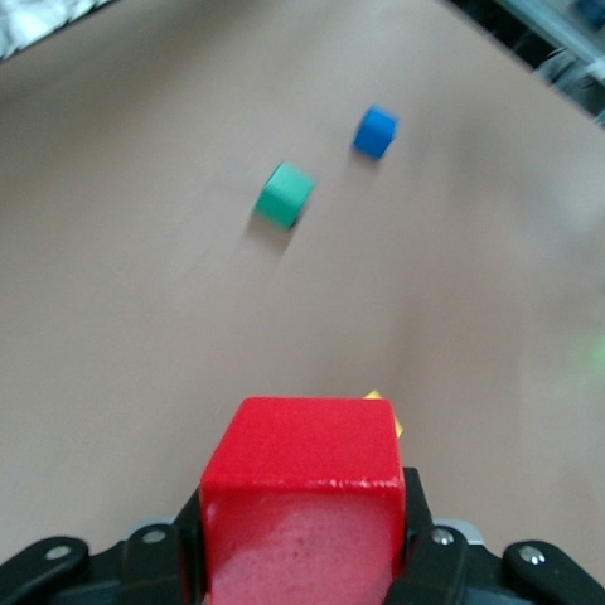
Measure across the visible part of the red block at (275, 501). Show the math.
Real size: about 5.1 cm
Edge pixels: (201, 501), (405, 501)
Size in the image = 405 - 201 = 204 px
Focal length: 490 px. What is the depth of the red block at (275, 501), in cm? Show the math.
Depth = focal length * real size / size in the image = 490 * 5.1 / 204 = 12.2 cm
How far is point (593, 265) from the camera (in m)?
0.965
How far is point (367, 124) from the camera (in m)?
0.746
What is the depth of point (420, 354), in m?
0.618
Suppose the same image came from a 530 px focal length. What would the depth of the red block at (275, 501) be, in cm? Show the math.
Depth = focal length * real size / size in the image = 530 * 5.1 / 204 = 13.2 cm
